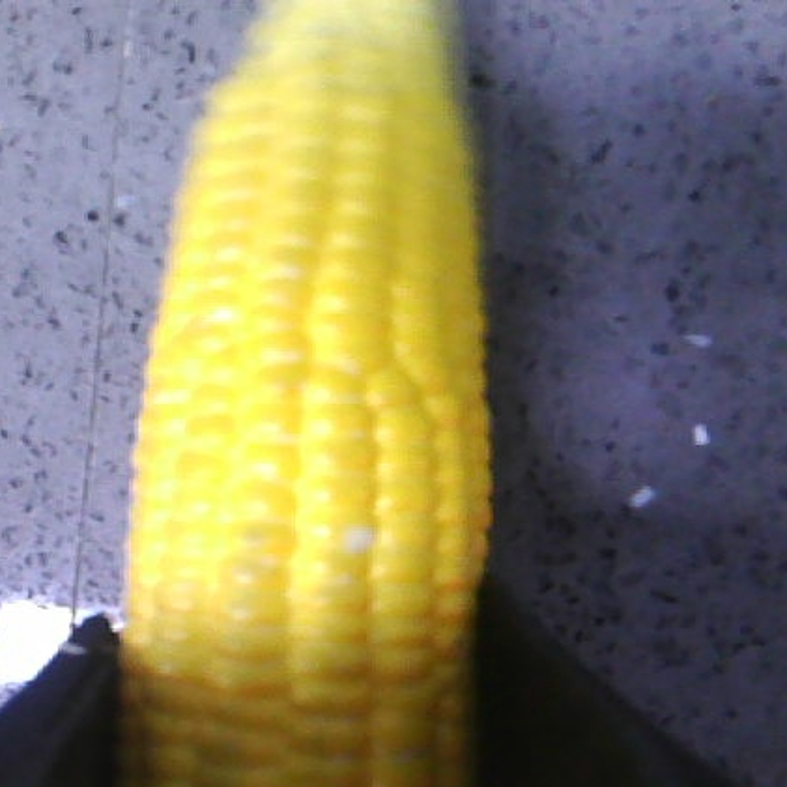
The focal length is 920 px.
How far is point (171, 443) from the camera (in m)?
0.108
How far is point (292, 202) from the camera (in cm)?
10.9
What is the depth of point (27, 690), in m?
0.094
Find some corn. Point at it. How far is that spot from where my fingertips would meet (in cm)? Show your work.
Where the fingertips would meet: pixel (309, 679), depth: about 11.7 cm
Corn: pixel (311, 524), depth: about 10.0 cm
Forward = object depth - fingertip depth = 10.0 - 11.7 = -1.7 cm
Right of the fingertips: about 0.0 cm
Down from the fingertips: about -2.1 cm
Distance = sqrt(forward^2 + right^2 + down^2) = sqrt((-1.7)^2 + 0.0^2 + (-2.1)^2) = 2.7 cm
